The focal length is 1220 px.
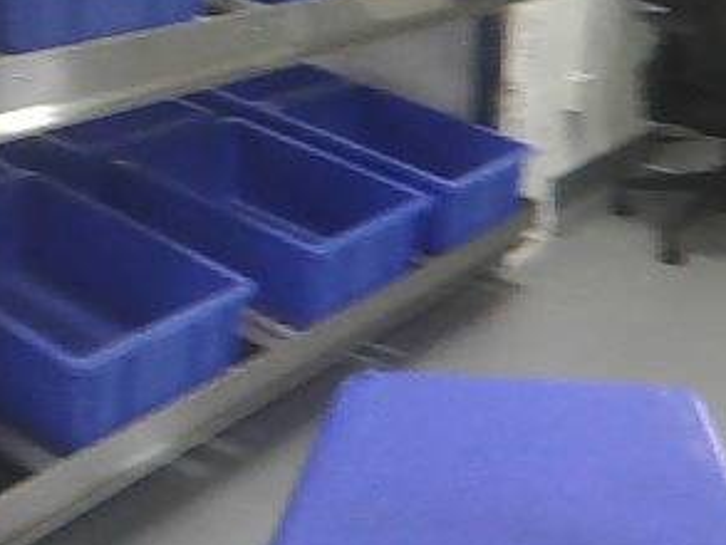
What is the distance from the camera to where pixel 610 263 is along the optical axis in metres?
2.711

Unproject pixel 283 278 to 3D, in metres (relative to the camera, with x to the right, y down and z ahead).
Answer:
(-0.134, 0.011, 2.123)

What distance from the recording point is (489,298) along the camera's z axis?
255.8cm

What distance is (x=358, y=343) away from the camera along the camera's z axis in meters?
2.273

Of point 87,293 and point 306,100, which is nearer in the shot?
point 87,293

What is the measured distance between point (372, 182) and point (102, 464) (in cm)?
80.1

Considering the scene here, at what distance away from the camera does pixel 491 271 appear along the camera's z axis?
2687 millimetres

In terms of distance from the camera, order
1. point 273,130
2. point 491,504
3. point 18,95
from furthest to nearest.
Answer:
point 273,130 → point 18,95 → point 491,504

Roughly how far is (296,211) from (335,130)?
1.189 feet

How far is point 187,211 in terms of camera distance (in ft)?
7.183

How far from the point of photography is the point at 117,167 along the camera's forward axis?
7.368ft

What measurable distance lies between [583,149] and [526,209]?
0.849m

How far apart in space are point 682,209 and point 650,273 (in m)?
0.385

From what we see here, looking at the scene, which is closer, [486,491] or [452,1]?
[486,491]

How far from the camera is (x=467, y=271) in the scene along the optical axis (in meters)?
2.490

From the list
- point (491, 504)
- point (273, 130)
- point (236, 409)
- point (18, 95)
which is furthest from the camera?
point (273, 130)

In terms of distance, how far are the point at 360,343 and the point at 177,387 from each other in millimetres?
491

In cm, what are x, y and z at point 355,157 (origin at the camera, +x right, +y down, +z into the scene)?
(-1.3, -22.3, 240.1)

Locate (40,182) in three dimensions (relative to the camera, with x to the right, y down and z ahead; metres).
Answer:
(-0.511, -0.144, 2.057)

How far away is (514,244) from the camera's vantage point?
2645mm

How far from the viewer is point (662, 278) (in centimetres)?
263.8

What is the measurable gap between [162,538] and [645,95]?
5.672 ft

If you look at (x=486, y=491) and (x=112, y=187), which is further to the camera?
(x=112, y=187)
